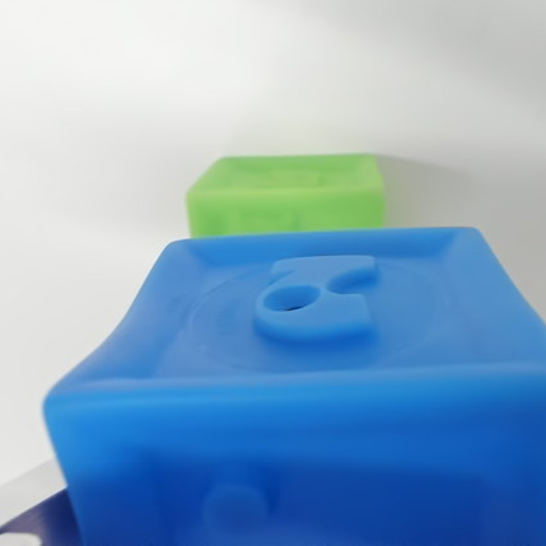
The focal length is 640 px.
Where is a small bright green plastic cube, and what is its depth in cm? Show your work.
Pixel: (259, 192)
Edges: (187, 198), (382, 188)
Span in the image = sqrt((382 - 187)^2 + (198 - 188)^2) = 195 px
Actual span: about 5.4 cm
Distance = focal length * actual span / span in the image = 640 * 5.4 / 195 = 17.7 cm
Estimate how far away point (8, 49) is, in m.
0.22
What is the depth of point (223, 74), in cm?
21.7
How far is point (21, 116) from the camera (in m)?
0.22
